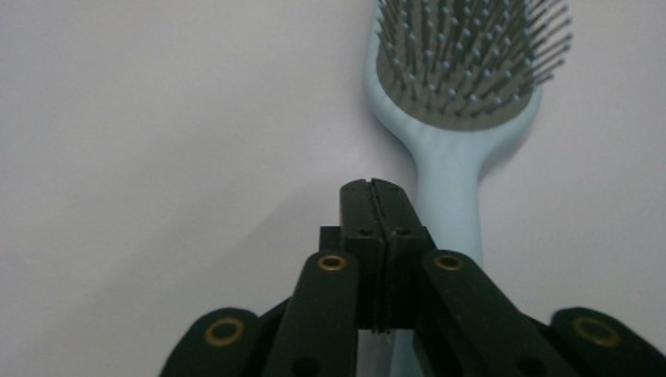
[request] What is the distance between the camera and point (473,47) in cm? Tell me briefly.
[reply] 11.1 centimeters, roughly.
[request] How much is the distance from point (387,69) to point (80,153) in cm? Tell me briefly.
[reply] Looks like 13.2 centimeters.
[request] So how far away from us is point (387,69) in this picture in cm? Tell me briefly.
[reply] Around 12.3 centimeters.
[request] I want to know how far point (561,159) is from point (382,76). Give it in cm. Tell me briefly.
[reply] Just about 8.2 centimeters.
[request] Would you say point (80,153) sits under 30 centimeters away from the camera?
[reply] yes
